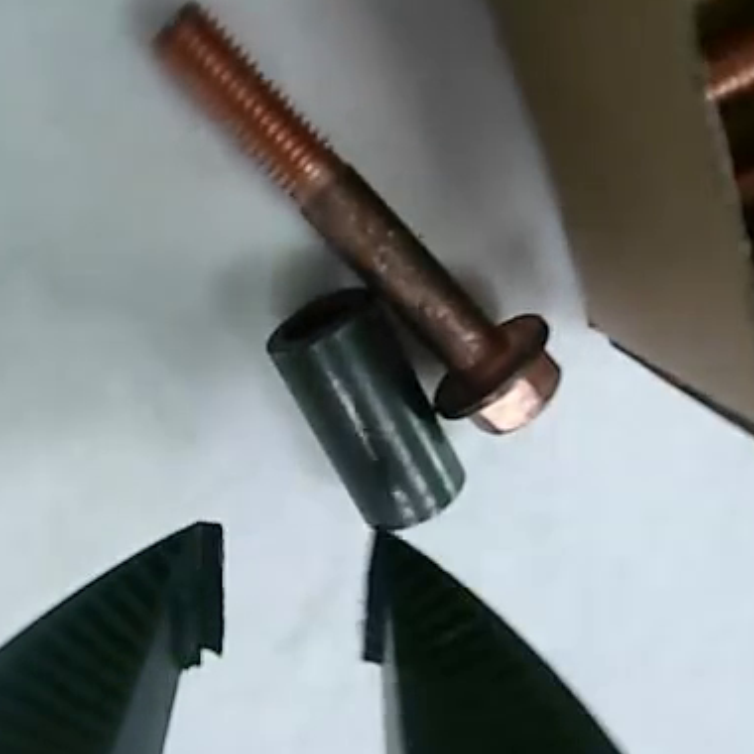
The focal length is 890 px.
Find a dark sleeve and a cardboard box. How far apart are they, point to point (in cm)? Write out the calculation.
Dark sleeve: pixel (364, 407), depth: about 13.0 cm
Cardboard box: pixel (628, 173), depth: about 11.0 cm
Offset in the image plane: about 4.1 cm
Depth offset = 13.0 - 11.0 = 2.0 cm
Distance = sqrt(offset in the image plane^2 + depth offset^2) = sqrt(4.1^2 + 2.0^2) = 4.6 cm
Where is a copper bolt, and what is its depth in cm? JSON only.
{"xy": [340, 201], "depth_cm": 12.5}
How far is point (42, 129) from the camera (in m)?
0.127
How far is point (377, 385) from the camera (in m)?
0.130
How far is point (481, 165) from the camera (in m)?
0.135
